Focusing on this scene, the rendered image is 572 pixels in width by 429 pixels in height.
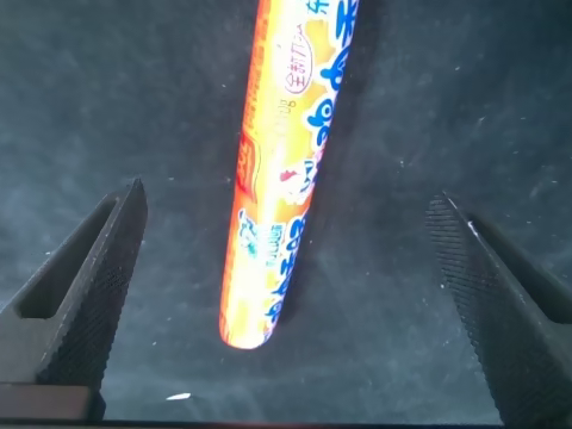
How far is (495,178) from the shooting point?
0.150m

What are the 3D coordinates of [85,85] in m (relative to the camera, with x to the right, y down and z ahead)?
(-0.074, -0.048, 0.138)

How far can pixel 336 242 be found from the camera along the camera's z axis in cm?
17.3

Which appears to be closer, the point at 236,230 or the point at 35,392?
the point at 35,392

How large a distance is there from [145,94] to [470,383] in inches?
8.85

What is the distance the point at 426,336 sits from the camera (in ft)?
0.670

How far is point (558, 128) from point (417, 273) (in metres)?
0.077

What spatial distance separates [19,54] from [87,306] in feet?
0.349

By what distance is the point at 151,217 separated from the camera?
0.172 meters

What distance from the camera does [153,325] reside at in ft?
0.711

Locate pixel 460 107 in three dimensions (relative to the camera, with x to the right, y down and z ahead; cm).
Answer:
(5.9, -3.6, 13.5)

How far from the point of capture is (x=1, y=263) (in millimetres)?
196

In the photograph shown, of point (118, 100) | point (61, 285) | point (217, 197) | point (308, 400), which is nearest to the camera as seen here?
point (61, 285)

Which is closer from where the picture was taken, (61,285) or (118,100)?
(61,285)

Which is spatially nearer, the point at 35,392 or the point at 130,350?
the point at 35,392

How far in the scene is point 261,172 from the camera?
12.6cm

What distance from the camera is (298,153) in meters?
0.122

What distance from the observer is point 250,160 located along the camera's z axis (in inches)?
4.97

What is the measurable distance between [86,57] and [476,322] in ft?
0.488

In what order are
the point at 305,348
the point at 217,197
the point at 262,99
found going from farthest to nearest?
the point at 305,348, the point at 217,197, the point at 262,99

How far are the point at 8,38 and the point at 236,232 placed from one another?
0.107 m

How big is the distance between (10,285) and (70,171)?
0.098 metres

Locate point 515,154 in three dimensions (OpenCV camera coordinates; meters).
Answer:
(0.082, -0.021, 0.144)
